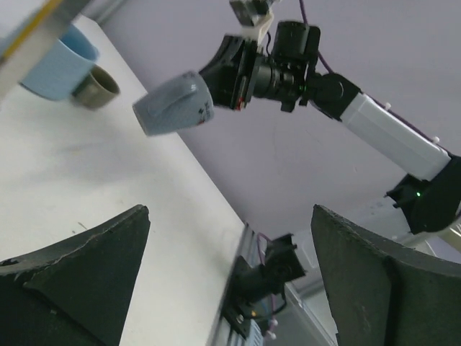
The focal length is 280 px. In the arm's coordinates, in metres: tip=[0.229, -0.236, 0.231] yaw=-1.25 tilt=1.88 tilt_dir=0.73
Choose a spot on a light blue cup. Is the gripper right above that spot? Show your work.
Light blue cup: pixel (66, 65)
Spot straight below the gripper: below the image
Gap right in the image: about -0.204 m
Gap up in the image: about 0.281 m
Image right, in the arm's axes = (cos(yaw), sin(yaw)) = (cos(-1.25), sin(-1.25)) = (0.315, -0.949)
Image up, in the arm's axes = (-sin(yaw), cos(yaw)) = (0.949, 0.315)
Move = gap right * image right + gap up * image up = -0.204 * (0.315, -0.949) + 0.281 * (0.949, 0.315) = (0.202, 0.282) m
New position = tip + move = (0.229, -0.236) + (0.202, 0.282) = (0.431, 0.046) m
Length of the move = sqrt(0.202^2 + 0.282^2) = 0.347 m
Lined up (within 0.02 m)? 0.347 >= 0.02, so no
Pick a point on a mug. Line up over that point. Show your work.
Mug: pixel (180, 104)
Spot straight below the gripper: below the image
Gap right in the image: about -0.062 m
Gap up in the image: about 0.208 m
Image right, in the arm's axes = (cos(yaw), sin(yaw)) = (cos(-1.25), sin(-1.25)) = (0.315, -0.949)
Image up, in the arm's axes = (-sin(yaw), cos(yaw)) = (0.949, 0.315)
Move = gap right * image right + gap up * image up = -0.062 * (0.315, -0.949) + 0.208 * (0.949, 0.315) = (0.178, 0.124) m
New position = tip + move = (0.229, -0.236) + (0.178, 0.124) = (0.407, -0.112) m
Length of the move = sqrt(0.178^2 + 0.124^2) = 0.217 m
Lined up before moving (within 0.02 m)? 0.217 >= 0.02, so no
